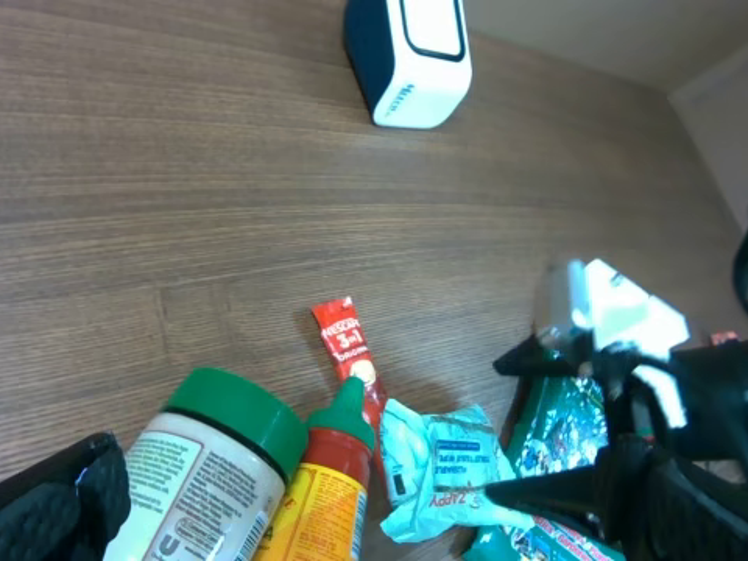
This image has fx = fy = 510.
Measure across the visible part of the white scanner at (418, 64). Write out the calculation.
Real size: about 10.1 cm
Edges: (351, 64), (471, 64)
Size in the image = 471 - 351 = 120 px
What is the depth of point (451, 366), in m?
0.369
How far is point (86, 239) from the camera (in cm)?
26.4
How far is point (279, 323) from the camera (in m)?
0.307
